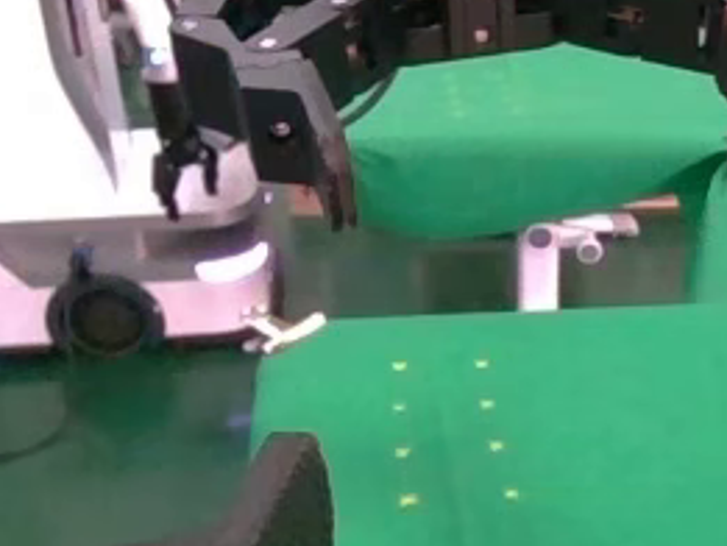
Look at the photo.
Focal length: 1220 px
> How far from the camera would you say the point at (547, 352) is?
103.4 centimeters.
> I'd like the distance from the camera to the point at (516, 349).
104.4 centimeters.
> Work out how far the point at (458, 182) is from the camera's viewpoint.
146.9 centimeters.
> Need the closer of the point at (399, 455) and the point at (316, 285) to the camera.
The point at (399, 455).
